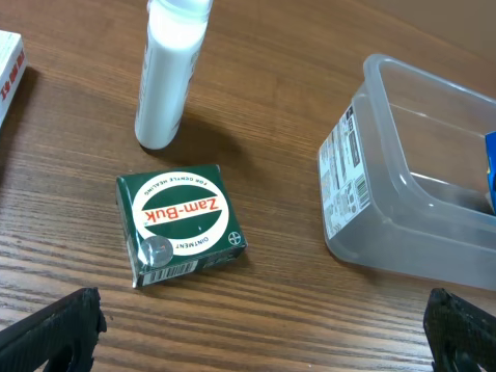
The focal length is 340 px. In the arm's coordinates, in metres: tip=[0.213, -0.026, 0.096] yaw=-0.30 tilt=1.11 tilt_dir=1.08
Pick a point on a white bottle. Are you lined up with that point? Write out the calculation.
White bottle: pixel (177, 14)
Going straight down, the gripper lands at: (188, 361)
Offset right in the picture ~ -0.047 m
Offset up in the picture ~ 0.148 m
Picture right, in the arm's axes = (cos(yaw), sin(yaw)) = (cos(-0.30), sin(-0.30)) = (0.955, -0.296)
Picture up, in the arm's axes = (-sin(yaw), cos(yaw)) = (0.296, 0.955)
Move = offset right * picture right + offset up * picture up = -0.047 * (0.955, -0.296) + 0.148 * (0.296, 0.955) = (-0.001, 0.155) m
Goal = tip + move = (0.213, -0.026) + (-0.001, 0.155) = (0.212, 0.129) m
Distance to move = sqrt((-0.001)**2 + 0.155**2) = 0.155 m
Lined up (within 0.02 m)? 0.155 >= 0.02, so no
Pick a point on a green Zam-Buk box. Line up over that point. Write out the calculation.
Green Zam-Buk box: pixel (183, 231)
Going straight down, the gripper lands at: (188, 361)
Offset right in the picture ~ -0.018 m
Offset up in the picture ~ 0.060 m
Picture right, in the arm's axes = (cos(yaw), sin(yaw)) = (cos(-0.30), sin(-0.30)) = (0.955, -0.296)
Picture up, in the arm's axes = (-sin(yaw), cos(yaw)) = (0.296, 0.955)
Move = offset right * picture right + offset up * picture up = -0.018 * (0.955, -0.296) + 0.060 * (0.296, 0.955) = (0.001, 0.063) m
Goal = tip + move = (0.213, -0.026) + (0.001, 0.063) = (0.214, 0.037) m
Distance to move = sqrt(0.001**2 + 0.063**2) = 0.063 m
Lined up before moving (within 0.02 m)? 0.063 >= 0.02, so no
